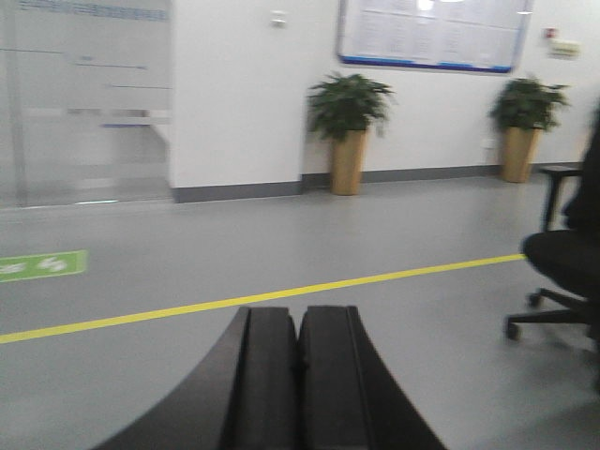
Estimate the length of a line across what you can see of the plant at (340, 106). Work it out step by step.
True size ≈ 61.2 cm
Edges: (310, 104), (386, 110)
Size in the image = √((386 - 310)² + (110 - 104)²) = 76 px
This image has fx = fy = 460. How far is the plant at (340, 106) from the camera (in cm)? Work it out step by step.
Distance = focal length × true size / size in the image = 460 × 61.2 / 76 = 370.4 cm
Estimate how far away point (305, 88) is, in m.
3.458
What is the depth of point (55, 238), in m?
2.552
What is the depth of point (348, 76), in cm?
366.1
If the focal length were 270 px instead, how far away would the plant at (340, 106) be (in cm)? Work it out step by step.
Distance = focal length × true size / size in the image = 270 × 61.2 / 76 = 217.4 cm
